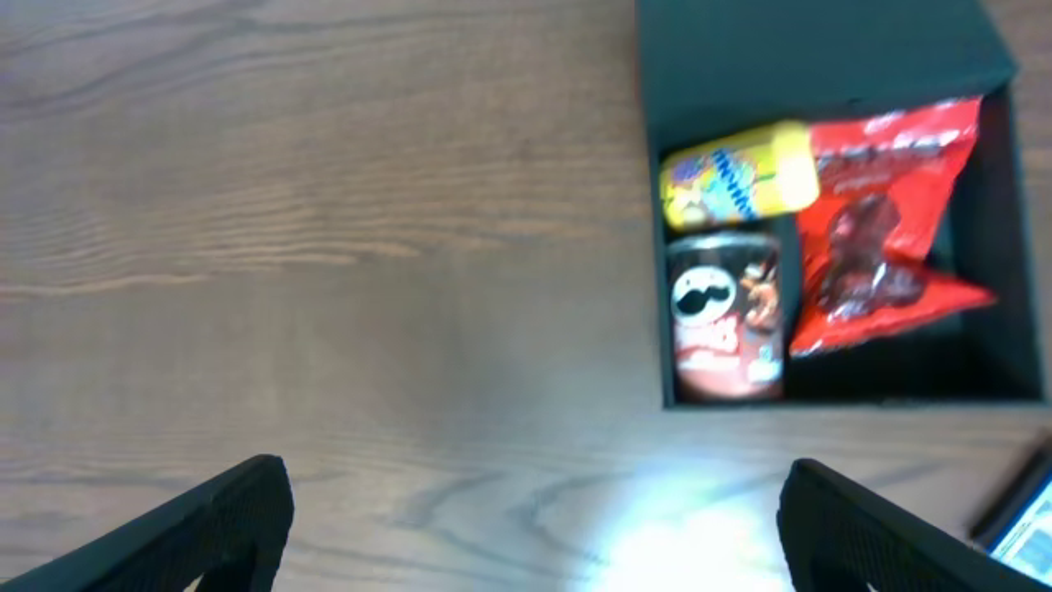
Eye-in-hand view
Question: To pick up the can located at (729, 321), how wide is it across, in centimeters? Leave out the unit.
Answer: 6.6

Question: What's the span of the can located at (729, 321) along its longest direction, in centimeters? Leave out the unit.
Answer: 10.2

